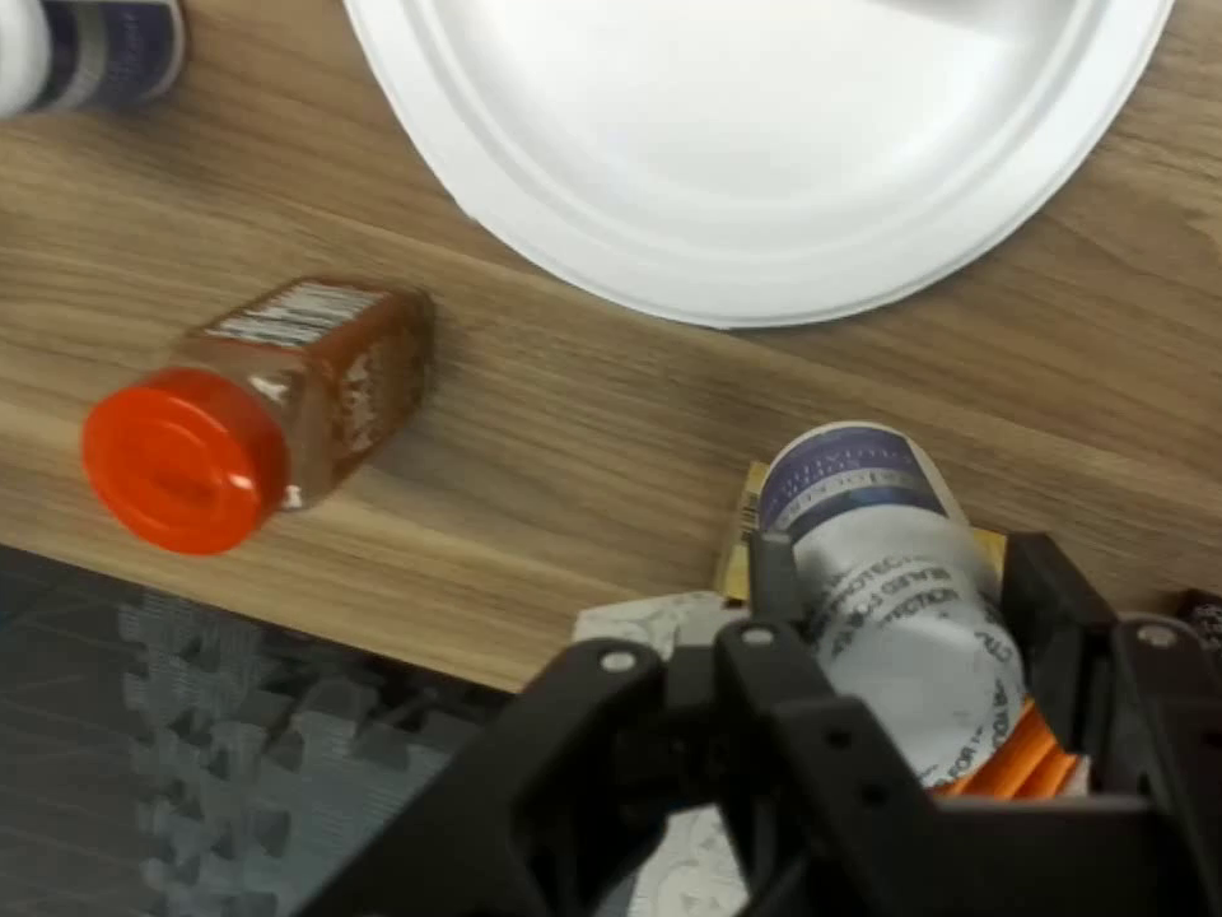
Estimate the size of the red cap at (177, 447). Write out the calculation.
Actual size ≈ 4.2 cm
Edge pixels: (130, 388), (248, 535)
Size in the image = √((248 − 130)² + (535 − 388)²) = 189 px
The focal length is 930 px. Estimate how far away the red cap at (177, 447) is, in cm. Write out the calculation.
Depth = focal length × actual size / size in the image = 930 × 4.2 / 189 = 20.7 cm
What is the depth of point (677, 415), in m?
0.316
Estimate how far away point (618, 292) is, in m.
0.278
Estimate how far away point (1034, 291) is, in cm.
28.4
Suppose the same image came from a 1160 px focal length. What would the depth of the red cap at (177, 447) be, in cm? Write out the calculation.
Depth = focal length × actual size / size in the image = 1160 × 4.2 / 189 = 25.8 cm
